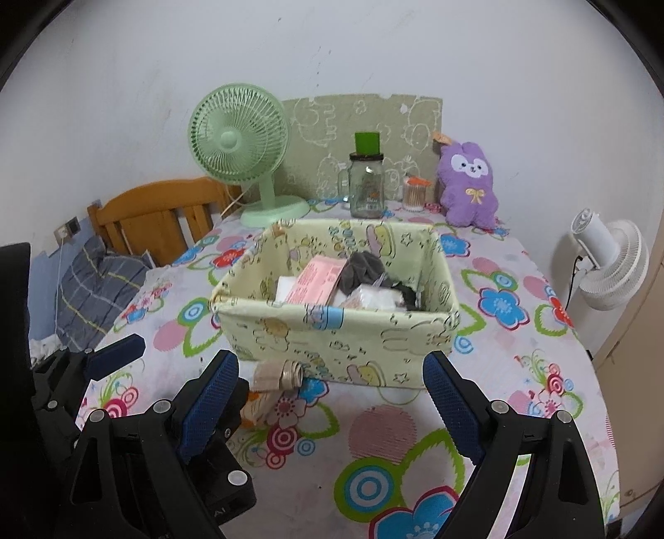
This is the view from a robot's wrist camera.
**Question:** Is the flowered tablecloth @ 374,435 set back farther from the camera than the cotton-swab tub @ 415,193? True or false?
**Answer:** false

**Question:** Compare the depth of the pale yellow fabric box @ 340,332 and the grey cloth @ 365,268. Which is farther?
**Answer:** the grey cloth

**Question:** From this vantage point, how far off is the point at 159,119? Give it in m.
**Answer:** 0.579 meters

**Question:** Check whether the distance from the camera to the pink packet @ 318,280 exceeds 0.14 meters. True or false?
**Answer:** true

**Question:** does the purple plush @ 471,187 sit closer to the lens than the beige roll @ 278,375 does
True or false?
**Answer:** false

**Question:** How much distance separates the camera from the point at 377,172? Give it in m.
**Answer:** 0.480 meters

